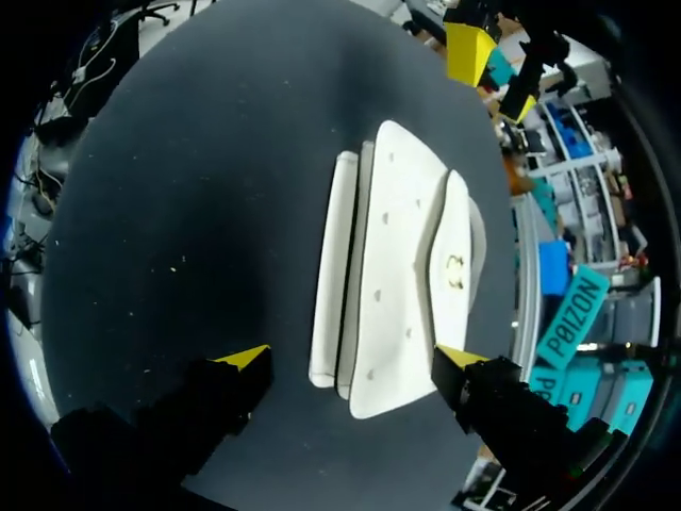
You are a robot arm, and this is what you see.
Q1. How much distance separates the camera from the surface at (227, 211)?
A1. 13.3 cm

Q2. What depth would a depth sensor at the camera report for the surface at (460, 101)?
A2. 35.8 cm

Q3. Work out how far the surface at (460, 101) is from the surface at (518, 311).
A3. 71.7 cm

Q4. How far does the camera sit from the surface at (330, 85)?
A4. 18.4 cm

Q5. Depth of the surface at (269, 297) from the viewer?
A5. 14.5 cm

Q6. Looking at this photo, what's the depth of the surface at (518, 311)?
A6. 65.7 cm

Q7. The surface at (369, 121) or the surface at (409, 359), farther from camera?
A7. The surface at (369, 121)

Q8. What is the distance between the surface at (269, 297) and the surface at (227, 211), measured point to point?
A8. 6.6 cm

